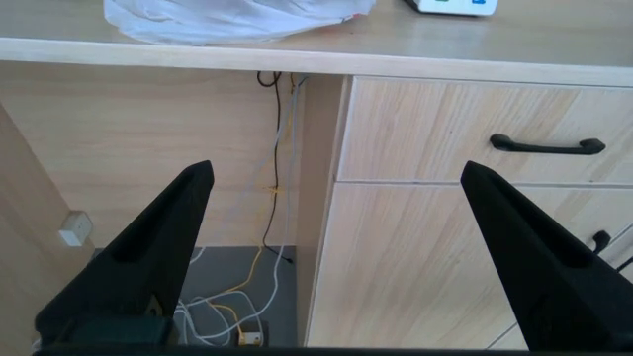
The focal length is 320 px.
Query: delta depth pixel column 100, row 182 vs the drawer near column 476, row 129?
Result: 67.0 cm
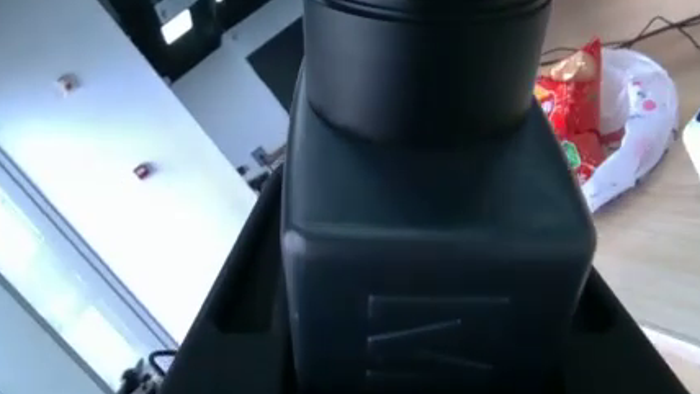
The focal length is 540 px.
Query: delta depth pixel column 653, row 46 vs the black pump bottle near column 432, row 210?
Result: 70.6 cm
